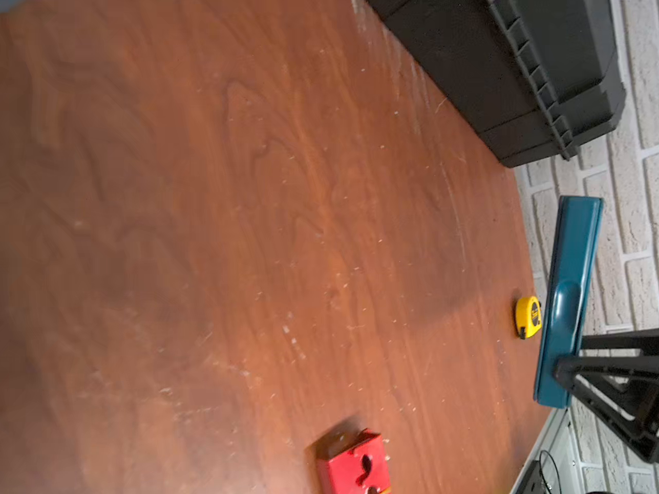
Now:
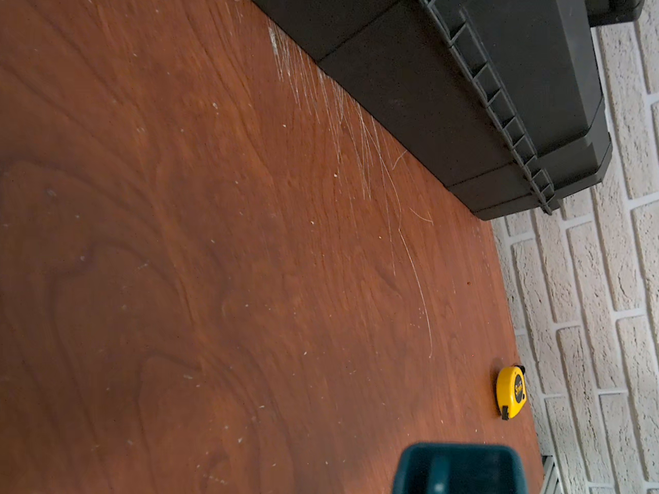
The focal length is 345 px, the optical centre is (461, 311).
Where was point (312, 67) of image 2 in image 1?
[379, 24]
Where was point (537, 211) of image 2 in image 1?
[557, 159]
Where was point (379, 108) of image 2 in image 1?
[428, 59]
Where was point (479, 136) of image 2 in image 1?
[508, 84]
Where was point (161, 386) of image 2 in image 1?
[304, 236]
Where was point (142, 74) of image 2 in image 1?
[283, 27]
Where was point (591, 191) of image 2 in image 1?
[607, 142]
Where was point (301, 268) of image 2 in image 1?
[376, 179]
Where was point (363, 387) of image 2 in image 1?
[417, 276]
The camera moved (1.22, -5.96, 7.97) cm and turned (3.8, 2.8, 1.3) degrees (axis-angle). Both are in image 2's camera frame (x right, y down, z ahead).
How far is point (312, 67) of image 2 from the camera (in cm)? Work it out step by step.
In image 1: (379, 24)
Lens distortion: small, but non-square pixels can throw off triangulation
Depth by eye ≈ 25.7 cm
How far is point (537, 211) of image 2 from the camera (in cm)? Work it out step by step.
In image 1: (557, 159)
Lens distortion: small, but non-square pixels can throw off triangulation
Depth by eye ≈ 55.3 cm
